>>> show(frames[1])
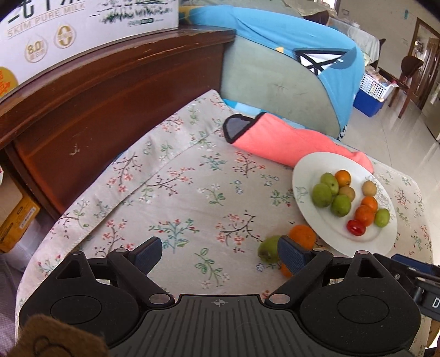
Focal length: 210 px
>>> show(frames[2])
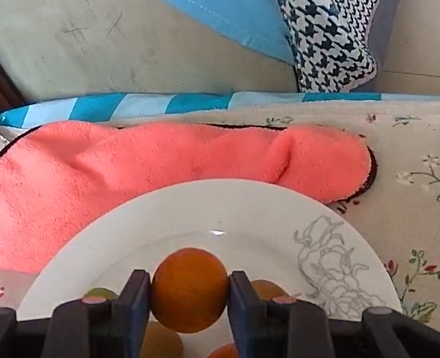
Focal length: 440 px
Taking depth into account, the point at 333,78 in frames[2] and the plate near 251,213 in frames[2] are 0.265 m apart.
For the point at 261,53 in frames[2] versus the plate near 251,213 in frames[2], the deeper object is the point at 261,53 in frames[2].
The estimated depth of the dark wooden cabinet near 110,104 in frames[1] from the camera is 0.215 m.
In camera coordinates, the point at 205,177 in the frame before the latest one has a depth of 0.288 m.
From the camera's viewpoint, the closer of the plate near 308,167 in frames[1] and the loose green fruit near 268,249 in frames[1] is the loose green fruit.
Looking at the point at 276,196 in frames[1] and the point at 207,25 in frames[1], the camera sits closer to the point at 276,196 in frames[1].
